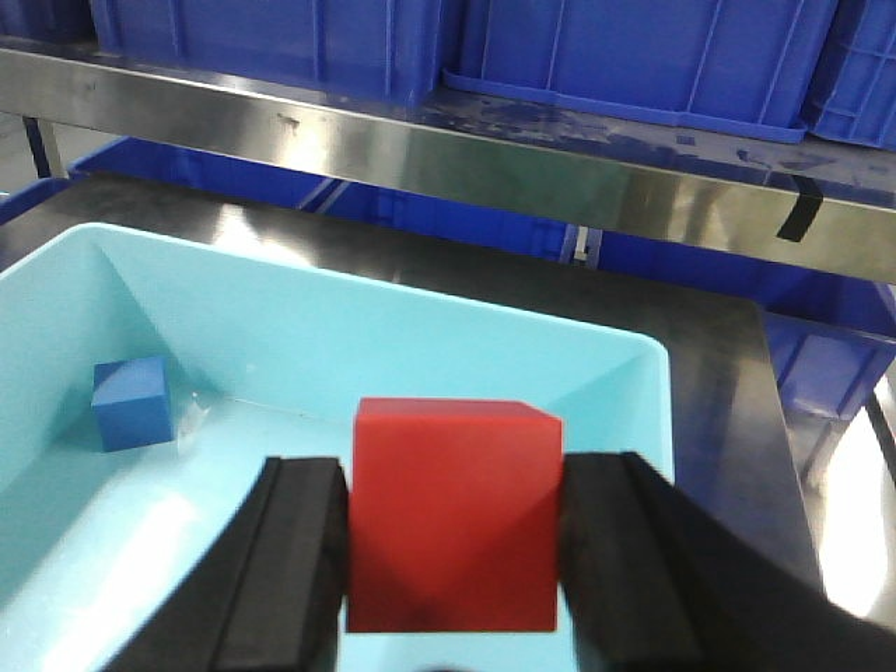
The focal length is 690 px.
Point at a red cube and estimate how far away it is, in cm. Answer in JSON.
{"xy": [455, 506], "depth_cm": 10.7}
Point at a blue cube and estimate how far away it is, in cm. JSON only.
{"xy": [130, 401], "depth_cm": 36.2}
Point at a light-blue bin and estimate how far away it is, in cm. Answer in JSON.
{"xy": [658, 367], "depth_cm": 32.7}
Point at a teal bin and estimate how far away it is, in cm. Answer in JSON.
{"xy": [394, 343], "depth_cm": 37.3}
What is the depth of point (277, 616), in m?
0.07
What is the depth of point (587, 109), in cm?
67.1
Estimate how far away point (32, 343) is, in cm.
35.1
